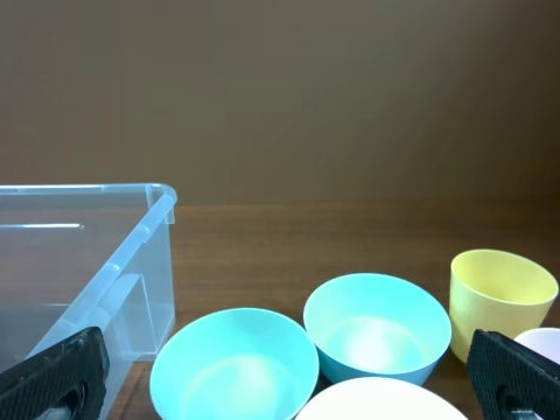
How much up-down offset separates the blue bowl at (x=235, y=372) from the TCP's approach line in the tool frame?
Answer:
Jog 185 mm down.
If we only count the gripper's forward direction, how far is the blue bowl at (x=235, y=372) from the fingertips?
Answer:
158 mm from the fingertips.
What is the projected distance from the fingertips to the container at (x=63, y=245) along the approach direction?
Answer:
About 238 mm, forward only.
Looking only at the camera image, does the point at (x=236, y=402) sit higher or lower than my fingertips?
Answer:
The point at (x=236, y=402) is lower in the camera image.
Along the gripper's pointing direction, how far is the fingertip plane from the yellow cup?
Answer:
About 208 mm along the axis.
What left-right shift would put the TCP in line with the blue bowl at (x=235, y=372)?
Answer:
Should be 53 mm left.
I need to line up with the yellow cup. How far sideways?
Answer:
Just about 184 mm right.
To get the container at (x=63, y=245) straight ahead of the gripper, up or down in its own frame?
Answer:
Go down.
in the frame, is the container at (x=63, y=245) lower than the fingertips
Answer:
No.
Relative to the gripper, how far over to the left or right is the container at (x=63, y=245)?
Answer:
It comes to 225 mm left.
